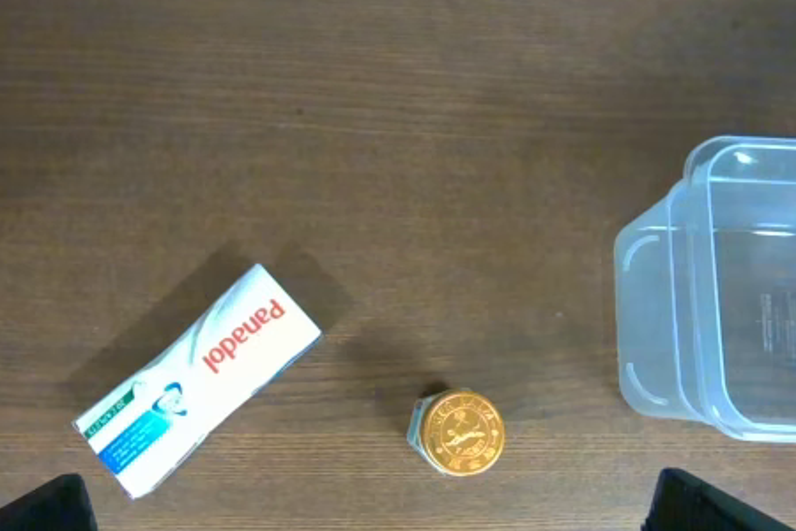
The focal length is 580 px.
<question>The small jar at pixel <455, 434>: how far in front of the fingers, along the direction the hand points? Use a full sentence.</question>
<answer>Counting only the direction the gripper points, the small jar at pixel <455, 434> is ahead of the jaw tips by 143mm.</answer>
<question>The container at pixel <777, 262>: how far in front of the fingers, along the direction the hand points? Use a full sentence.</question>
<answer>Counting only the direction the gripper points, the container at pixel <777, 262> is ahead of the jaw tips by 254mm.</answer>
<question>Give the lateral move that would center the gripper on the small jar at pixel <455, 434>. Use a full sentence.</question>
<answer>The left-right offset of the small jar at pixel <455, 434> with respect to the end effector is 37mm right.</answer>
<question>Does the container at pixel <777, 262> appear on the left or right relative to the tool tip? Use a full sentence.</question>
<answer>The container at pixel <777, 262> is positioned to the gripper's right.</answer>
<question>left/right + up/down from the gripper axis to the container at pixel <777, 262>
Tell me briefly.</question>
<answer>Go 245mm right and 61mm down.</answer>
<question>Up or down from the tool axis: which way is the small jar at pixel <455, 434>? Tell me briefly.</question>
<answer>Shift down.</answer>
